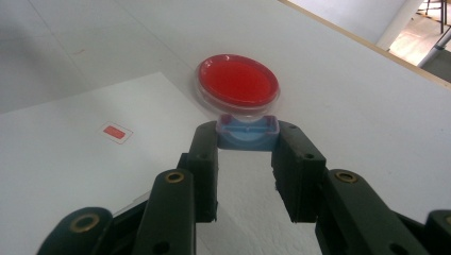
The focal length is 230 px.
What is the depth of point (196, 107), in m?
0.195
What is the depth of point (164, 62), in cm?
23.2
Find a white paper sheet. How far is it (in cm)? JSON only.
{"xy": [65, 149], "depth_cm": 14.6}
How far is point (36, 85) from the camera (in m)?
0.178
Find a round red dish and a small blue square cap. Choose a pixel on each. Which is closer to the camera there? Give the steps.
Round red dish: at (237, 81), depth ≈ 21.2 cm
Small blue square cap: at (247, 132), depth ≈ 8.3 cm
Depths: 8.3 < 21.2
Answer: small blue square cap
